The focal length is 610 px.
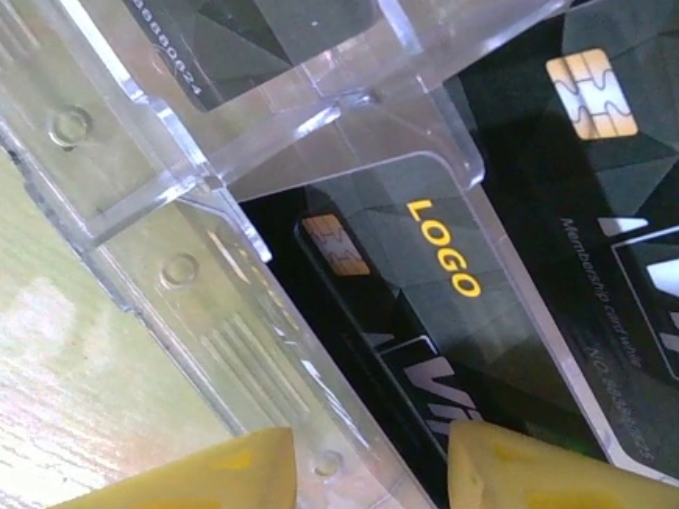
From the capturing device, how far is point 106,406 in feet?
0.45

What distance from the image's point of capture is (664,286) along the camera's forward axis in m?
0.08

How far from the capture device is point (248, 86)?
0.283 ft

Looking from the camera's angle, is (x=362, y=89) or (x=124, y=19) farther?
(x=124, y=19)

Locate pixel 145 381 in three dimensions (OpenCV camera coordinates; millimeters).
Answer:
(-43, 28, 139)

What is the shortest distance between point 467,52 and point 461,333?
0.04 m

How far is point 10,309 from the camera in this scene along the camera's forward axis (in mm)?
128

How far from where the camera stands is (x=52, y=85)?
119 mm

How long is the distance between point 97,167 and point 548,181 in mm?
91

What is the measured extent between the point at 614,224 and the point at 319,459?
0.340 feet

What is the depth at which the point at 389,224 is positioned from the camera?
8.1 cm

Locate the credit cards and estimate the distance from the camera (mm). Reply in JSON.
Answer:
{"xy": [668, 228], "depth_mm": 71}

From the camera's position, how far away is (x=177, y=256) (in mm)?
134

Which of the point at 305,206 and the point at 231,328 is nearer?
the point at 305,206

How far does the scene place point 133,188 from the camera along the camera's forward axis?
0.13 metres

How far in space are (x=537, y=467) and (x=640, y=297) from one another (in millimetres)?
27

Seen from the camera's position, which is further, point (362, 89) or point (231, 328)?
point (231, 328)

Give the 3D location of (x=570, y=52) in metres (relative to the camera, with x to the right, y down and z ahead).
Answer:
(0.026, -0.023, 0.065)

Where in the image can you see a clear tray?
(169,259)
